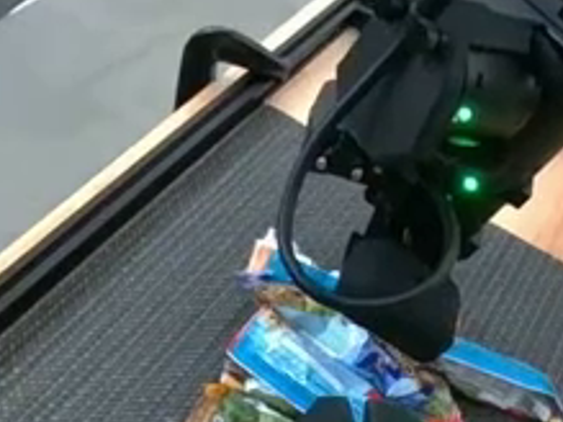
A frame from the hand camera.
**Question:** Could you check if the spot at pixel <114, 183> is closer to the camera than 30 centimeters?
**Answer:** No.

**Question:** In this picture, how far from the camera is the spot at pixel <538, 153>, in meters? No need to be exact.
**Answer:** Its depth is about 0.39 meters.

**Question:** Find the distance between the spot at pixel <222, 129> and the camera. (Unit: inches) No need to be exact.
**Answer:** It's 24 inches away.

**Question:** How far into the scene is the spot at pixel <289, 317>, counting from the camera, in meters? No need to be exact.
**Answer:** Roughly 0.47 meters from the viewpoint.

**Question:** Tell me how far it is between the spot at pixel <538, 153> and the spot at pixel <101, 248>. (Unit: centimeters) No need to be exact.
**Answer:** About 27 centimeters apart.

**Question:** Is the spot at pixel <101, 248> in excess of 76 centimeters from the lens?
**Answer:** No.

